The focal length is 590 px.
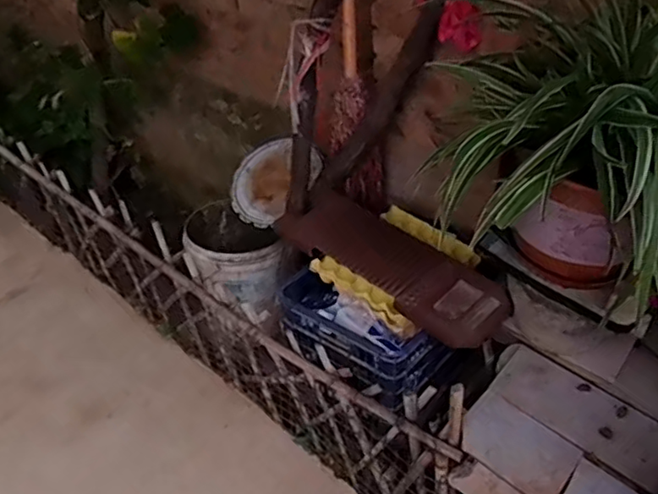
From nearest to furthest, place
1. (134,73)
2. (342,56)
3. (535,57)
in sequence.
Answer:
(535,57) → (342,56) → (134,73)

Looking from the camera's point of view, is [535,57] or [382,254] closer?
[535,57]

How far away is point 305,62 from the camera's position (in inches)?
54.81

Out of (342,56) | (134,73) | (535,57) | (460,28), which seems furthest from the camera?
(134,73)

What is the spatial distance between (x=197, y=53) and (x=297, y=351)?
46.94 inches

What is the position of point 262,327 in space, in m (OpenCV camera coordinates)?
(-0.151, 0.189, 1.379)

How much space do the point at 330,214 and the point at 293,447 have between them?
2.024 ft

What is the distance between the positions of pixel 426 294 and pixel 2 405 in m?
1.264

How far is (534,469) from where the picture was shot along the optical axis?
102.6 cm

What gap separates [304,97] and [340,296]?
1.560 ft

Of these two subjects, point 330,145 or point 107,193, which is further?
point 107,193

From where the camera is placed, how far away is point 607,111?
2.409ft

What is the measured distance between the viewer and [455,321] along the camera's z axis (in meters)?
1.190

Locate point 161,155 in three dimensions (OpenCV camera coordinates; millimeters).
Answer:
(-646, -354, 2422)

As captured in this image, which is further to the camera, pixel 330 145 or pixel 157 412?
pixel 157 412

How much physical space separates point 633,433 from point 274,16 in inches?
57.37

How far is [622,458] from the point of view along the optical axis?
101.6cm

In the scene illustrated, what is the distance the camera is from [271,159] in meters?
1.927

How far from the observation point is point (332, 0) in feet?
4.265

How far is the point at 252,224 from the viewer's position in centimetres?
185.0

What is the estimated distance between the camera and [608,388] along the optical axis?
44.17 inches

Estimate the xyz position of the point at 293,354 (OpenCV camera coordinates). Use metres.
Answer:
(-0.078, 0.246, 1.337)

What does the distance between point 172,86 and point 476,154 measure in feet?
5.197
